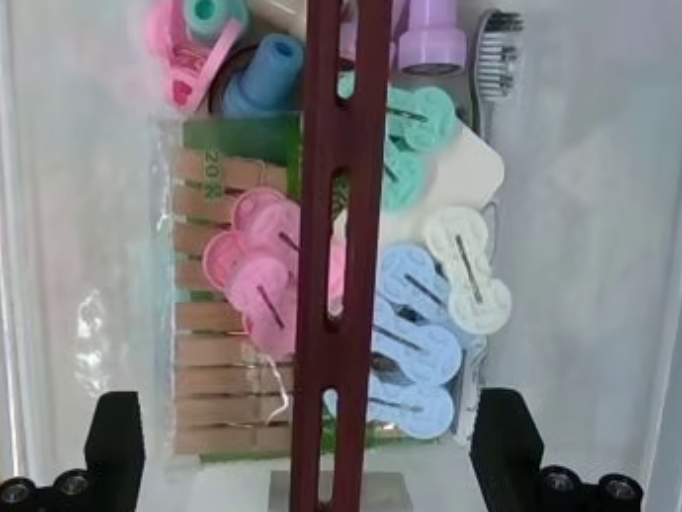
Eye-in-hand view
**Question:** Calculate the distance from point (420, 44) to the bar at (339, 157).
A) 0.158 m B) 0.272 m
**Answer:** A)

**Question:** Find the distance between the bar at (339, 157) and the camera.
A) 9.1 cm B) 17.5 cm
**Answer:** B)

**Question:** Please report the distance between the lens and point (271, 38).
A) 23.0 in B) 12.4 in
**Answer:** B)

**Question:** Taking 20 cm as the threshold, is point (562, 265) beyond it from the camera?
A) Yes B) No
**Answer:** A)

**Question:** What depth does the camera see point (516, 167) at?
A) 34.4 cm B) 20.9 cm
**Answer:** A)

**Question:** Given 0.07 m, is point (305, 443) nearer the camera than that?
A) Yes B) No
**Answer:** B)

